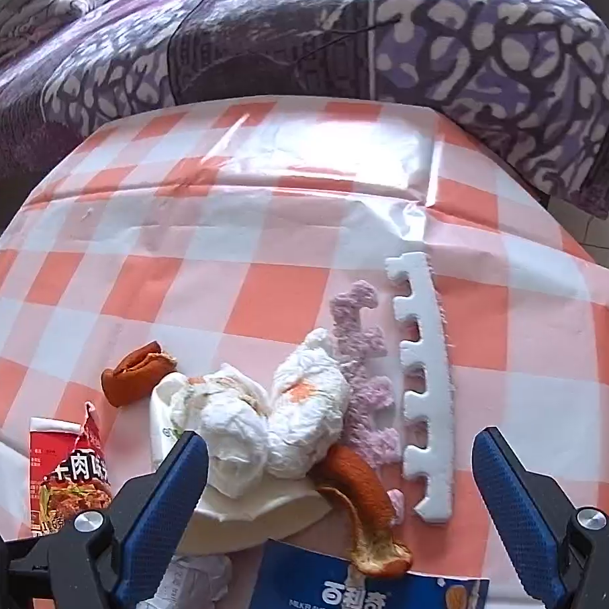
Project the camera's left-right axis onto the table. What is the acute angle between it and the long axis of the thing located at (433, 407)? About 88°
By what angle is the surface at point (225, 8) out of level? About 6°
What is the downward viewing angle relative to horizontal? About 55°
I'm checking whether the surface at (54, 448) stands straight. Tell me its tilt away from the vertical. About 77°
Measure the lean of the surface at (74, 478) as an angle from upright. About 49°
